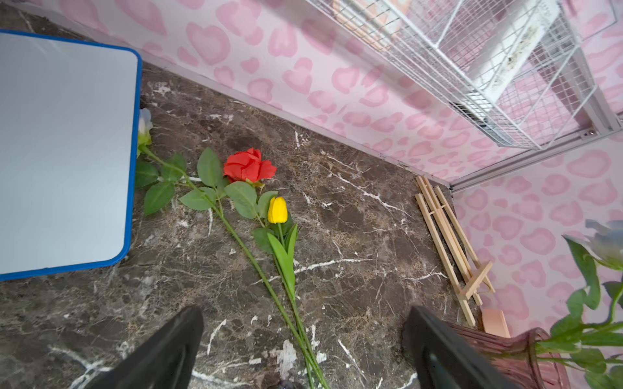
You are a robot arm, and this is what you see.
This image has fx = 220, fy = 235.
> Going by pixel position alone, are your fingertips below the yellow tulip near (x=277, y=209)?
Yes
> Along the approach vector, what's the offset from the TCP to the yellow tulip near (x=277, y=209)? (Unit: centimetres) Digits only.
26.5
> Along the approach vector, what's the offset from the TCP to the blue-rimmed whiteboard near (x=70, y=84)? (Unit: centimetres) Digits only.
25.8
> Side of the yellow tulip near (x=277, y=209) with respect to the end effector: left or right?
left
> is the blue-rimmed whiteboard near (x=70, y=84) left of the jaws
Yes
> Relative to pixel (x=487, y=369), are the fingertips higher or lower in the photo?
Higher
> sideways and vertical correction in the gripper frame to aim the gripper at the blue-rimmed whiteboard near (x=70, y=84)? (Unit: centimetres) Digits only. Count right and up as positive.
[-31.2, 8.0]
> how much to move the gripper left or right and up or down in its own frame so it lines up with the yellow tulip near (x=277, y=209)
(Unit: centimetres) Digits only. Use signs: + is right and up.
[-4.6, -10.6]
